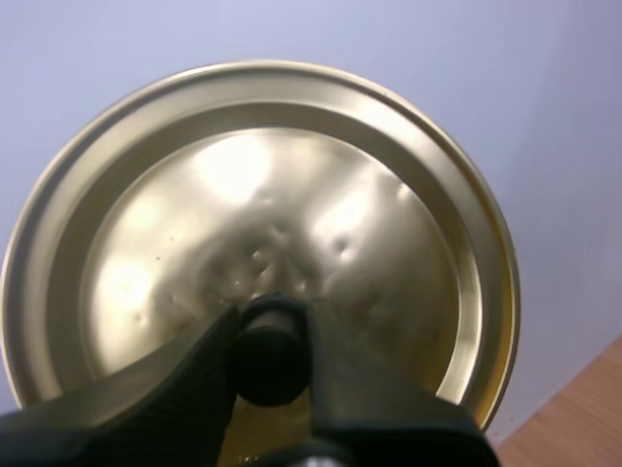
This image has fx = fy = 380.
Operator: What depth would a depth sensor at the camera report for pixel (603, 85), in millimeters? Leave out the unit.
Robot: 447
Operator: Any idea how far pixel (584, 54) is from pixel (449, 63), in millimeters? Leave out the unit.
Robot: 180
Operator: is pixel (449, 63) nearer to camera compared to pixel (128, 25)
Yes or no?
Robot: No.
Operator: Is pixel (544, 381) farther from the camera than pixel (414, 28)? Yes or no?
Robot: Yes.
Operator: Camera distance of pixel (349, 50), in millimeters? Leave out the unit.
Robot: 351
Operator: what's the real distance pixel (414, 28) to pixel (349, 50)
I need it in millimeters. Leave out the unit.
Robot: 72
